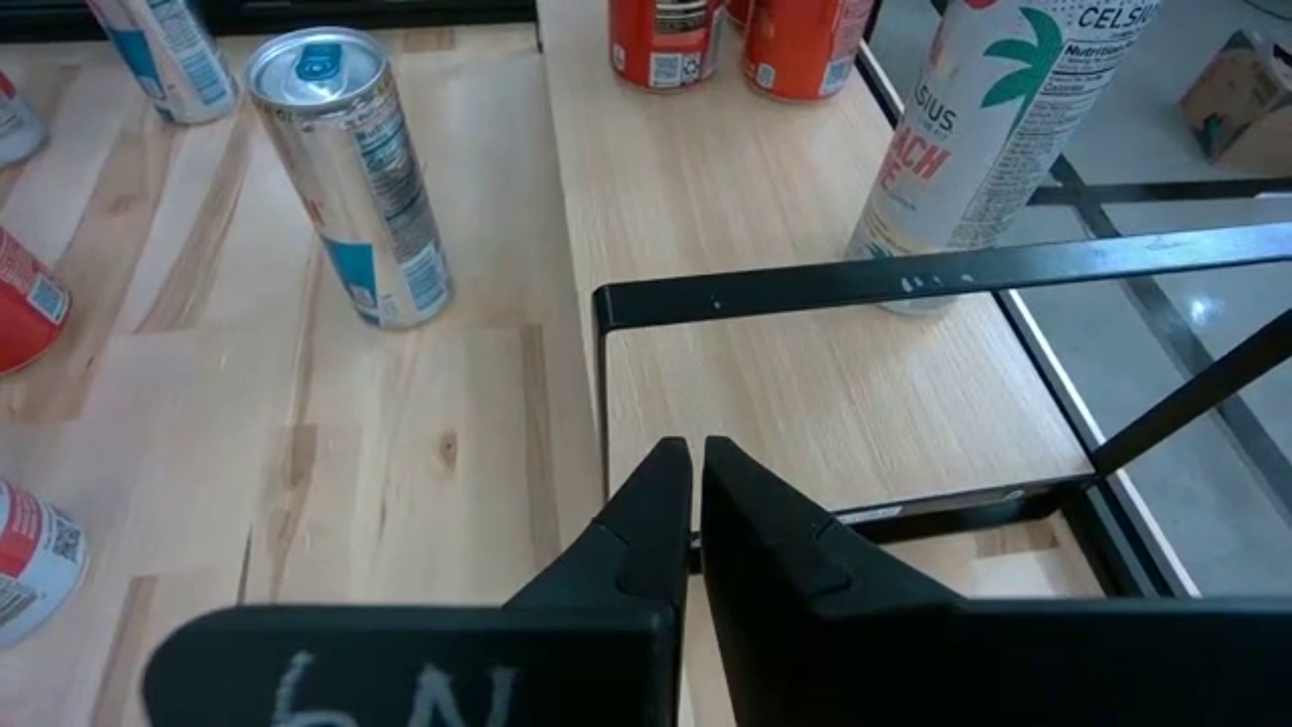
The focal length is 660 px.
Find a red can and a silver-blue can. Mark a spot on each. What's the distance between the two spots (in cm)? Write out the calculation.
Red can: at (804, 33), depth ≈ 34.8 cm
Silver-blue can: at (319, 79), depth ≈ 24.3 cm
Difference in the image plane ≈ 21.8 cm
Depth difference = 34.8 - 24.3 = 10.5 cm
Straight-line distance = sqrt(difference in the image plane^2 + depth difference^2) = sqrt(21.8^2 + 10.5^2) = 24.2 cm
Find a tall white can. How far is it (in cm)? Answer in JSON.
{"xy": [1024, 53], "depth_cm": 19.6}
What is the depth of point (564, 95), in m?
0.386
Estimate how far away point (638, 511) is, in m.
0.076
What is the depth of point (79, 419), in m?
0.303
